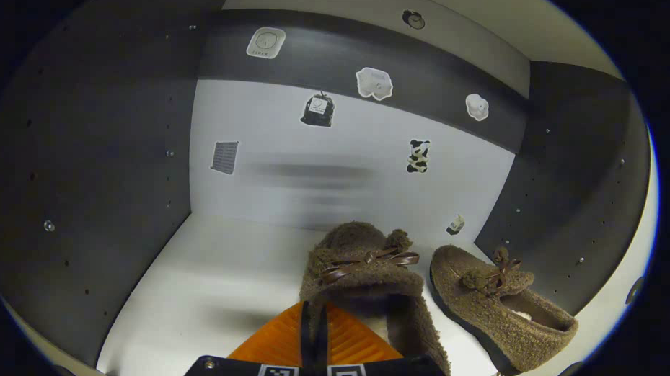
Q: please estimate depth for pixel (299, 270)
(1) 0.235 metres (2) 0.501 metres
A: 1
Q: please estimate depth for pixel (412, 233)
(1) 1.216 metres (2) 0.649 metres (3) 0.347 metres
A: 3
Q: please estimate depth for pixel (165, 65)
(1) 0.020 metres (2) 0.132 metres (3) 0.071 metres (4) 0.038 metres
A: 2
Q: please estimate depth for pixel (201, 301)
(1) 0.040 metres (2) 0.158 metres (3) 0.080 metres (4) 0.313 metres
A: 2
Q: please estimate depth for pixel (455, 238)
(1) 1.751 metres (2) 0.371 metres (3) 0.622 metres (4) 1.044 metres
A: 2
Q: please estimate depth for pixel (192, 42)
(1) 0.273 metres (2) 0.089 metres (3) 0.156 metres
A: 3
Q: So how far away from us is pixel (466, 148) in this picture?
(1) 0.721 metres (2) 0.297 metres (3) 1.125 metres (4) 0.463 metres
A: 2
